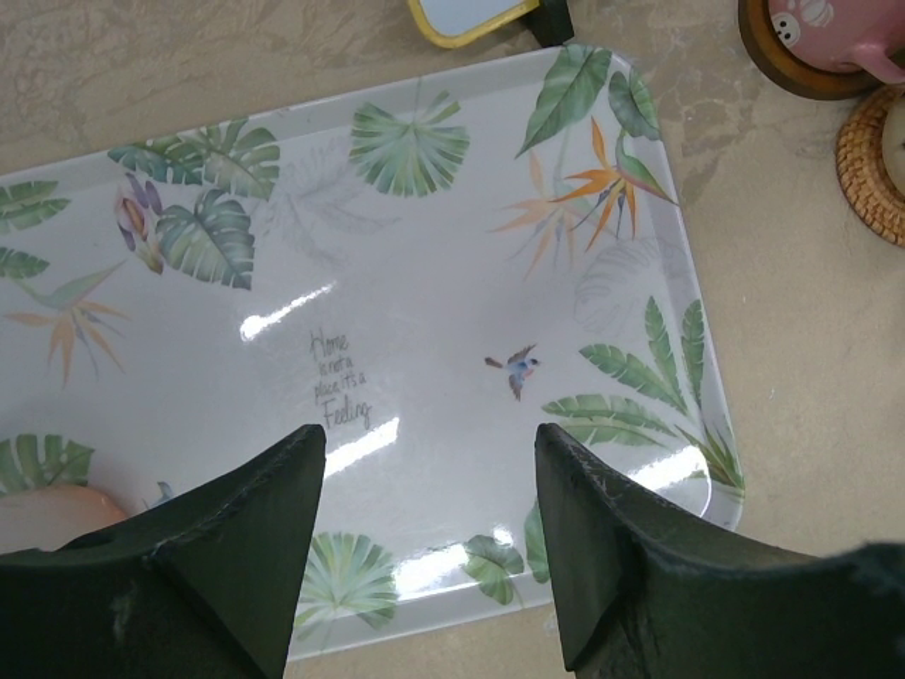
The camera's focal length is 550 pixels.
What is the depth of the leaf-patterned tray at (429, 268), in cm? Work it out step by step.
Physical span ≈ 31.1 cm
Opposite edges: (285, 110), (405, 632)
Apparent span = √((405 - 285)² + (632 - 110)²) = 536 px
Depth = focal length · physical span / apparent span = 550 · 31.1 / 536 = 31.9 cm
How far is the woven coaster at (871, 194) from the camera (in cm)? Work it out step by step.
Physical span ≈ 7.7 cm
Opposite edges: (868, 100), (871, 228)
Apparent span = √((871 - 868)² + (228 - 100)²) = 128 px
Depth = focal length · physical span / apparent span = 550 · 7.7 / 128 = 33.1 cm
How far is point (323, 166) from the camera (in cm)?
32.7
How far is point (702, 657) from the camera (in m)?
0.057
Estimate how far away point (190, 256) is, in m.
0.326
